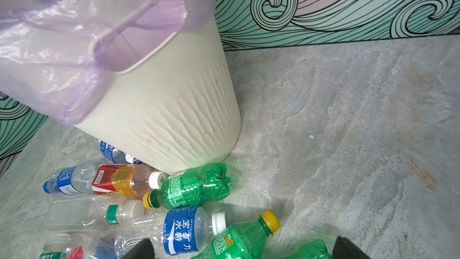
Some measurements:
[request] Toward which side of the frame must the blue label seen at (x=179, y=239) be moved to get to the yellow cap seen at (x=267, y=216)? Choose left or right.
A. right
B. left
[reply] A
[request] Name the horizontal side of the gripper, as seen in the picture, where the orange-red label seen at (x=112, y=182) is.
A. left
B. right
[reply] A
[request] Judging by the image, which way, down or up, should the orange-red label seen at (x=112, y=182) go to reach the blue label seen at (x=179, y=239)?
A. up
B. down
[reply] B
